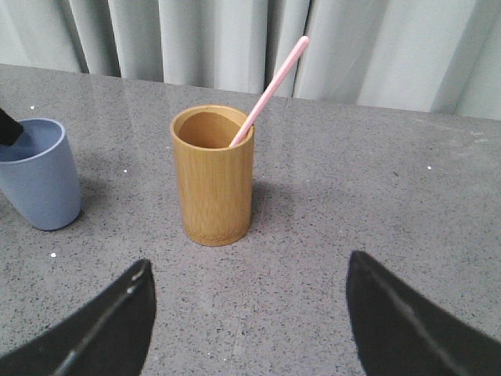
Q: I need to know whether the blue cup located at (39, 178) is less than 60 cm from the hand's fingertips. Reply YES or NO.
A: YES
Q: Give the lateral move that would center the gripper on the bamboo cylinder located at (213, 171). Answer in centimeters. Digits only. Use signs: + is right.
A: -3.6
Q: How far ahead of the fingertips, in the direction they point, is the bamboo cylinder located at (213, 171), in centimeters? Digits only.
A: 22.6
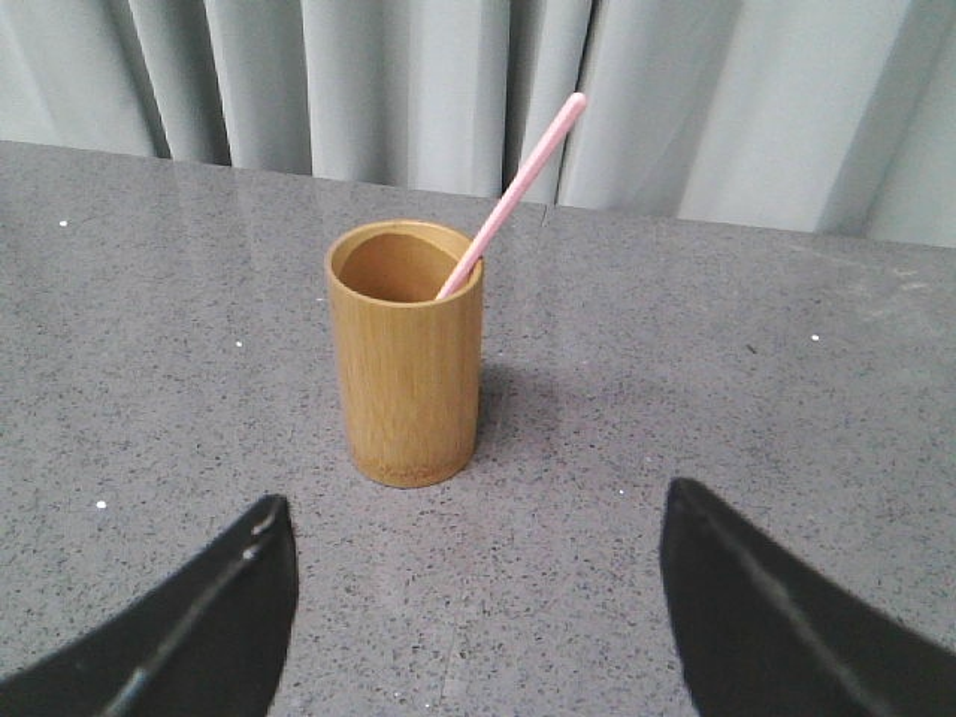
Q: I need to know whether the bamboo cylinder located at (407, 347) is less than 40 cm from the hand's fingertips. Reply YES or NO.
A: YES
